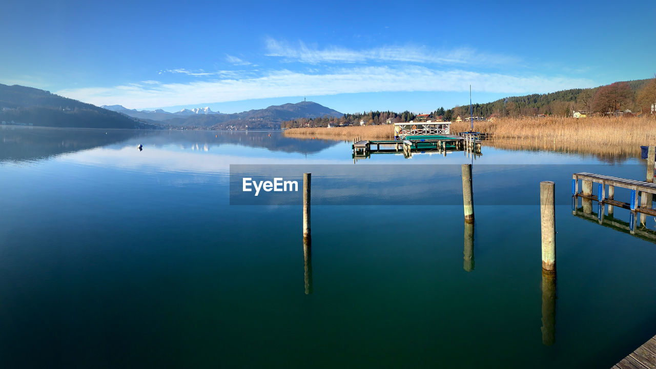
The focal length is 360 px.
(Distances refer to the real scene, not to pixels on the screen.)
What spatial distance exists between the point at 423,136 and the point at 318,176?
101 feet

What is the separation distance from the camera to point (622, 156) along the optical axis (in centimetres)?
3228

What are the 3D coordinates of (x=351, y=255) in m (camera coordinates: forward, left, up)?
(11.98, -0.80, -2.40)

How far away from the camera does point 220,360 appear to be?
23.0 ft

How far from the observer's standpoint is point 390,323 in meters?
8.14

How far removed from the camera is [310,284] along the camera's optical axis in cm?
1011

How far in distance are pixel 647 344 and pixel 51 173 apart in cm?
3787

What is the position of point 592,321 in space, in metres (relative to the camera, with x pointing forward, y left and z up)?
(8.02, -5.93, -3.08)

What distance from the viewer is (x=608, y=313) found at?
27.0 ft

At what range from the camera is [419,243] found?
13.1 metres

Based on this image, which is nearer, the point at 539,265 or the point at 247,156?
the point at 539,265

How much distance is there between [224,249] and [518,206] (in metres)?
14.1

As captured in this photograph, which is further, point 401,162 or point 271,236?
point 401,162

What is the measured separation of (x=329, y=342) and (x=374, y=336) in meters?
0.97

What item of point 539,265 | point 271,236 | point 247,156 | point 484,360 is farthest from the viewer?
point 247,156

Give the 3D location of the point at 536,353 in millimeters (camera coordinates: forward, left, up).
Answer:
(7055, -4118, -3348)

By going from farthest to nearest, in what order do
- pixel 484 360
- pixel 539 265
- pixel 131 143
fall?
pixel 131 143 > pixel 539 265 > pixel 484 360

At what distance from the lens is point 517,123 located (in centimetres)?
6169

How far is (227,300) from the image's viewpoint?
9.25 metres

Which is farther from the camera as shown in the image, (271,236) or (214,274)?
(271,236)

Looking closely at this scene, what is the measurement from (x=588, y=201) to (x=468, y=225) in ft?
22.7

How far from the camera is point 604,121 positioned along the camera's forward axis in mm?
43938

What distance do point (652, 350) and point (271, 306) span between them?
7.29 m
